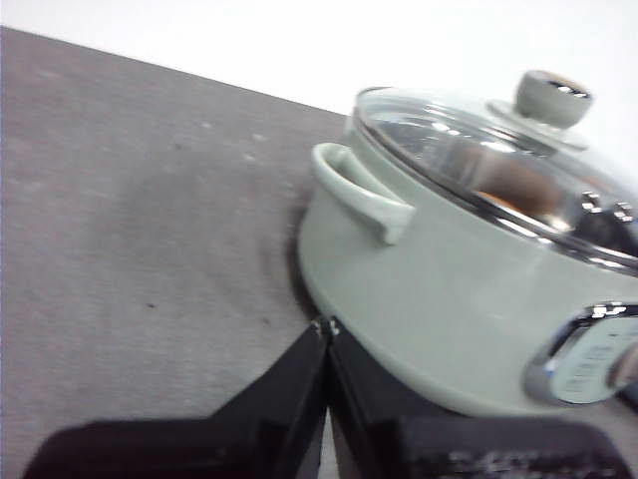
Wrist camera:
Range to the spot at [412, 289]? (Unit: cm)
roughly 24.5 cm
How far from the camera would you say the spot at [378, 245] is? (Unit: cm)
roughly 25.2 cm
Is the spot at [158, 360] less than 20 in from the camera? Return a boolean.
true
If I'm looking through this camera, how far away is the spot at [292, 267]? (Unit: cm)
roughly 36.5 cm
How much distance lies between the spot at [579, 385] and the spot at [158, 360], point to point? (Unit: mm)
roughly 228 mm
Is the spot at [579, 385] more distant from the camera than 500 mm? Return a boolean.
false
